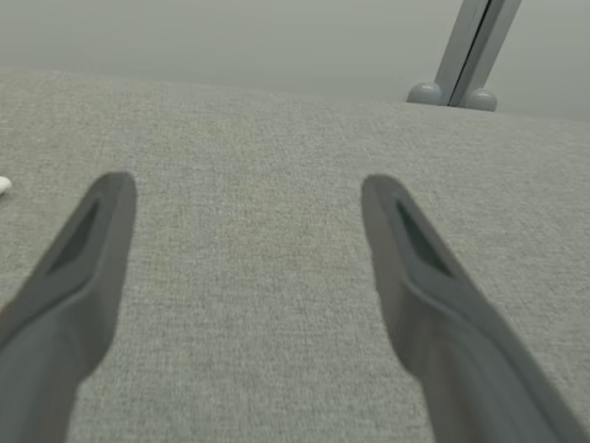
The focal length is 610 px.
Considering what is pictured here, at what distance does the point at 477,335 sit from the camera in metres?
0.07

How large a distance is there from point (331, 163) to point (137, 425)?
175 mm

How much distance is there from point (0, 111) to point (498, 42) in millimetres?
570

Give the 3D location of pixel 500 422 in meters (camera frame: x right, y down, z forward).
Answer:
(0.022, 0.021, 0.067)

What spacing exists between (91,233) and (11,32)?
2.134 feet

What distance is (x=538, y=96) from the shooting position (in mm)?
752

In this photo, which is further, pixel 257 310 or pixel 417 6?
pixel 417 6

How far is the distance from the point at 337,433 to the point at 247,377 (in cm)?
3.5

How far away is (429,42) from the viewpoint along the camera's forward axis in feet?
2.26

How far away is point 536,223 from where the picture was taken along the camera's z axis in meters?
0.31

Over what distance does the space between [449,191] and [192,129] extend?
0.466ft

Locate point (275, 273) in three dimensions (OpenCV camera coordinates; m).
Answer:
(-0.008, 0.021, 0.252)

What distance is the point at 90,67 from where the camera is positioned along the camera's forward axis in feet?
2.20

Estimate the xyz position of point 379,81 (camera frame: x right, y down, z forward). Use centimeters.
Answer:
(10.0, -16.7, 71.7)

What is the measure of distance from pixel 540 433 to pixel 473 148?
0.32 meters

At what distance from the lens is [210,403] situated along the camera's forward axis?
0.668 ft

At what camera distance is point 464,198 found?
1.037 ft

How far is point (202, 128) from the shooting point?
33.5 cm

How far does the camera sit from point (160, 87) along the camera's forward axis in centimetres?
36.8
